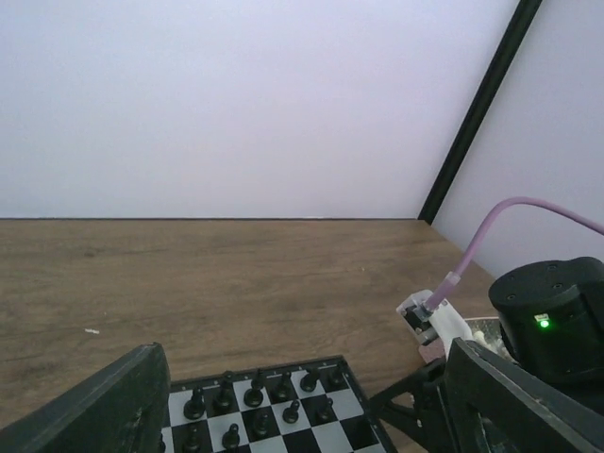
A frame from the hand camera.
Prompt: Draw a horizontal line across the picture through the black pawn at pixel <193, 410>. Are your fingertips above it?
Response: Yes.

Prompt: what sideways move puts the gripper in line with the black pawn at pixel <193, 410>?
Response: 4.0 in left.

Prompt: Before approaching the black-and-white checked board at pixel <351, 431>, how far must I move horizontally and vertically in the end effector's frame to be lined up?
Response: 1.8 in right and 10.4 in down.

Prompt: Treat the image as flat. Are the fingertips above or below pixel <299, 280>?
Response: Below.

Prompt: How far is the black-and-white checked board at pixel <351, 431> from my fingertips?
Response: 12.6 in.

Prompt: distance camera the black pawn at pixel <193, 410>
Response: 13.1 in.

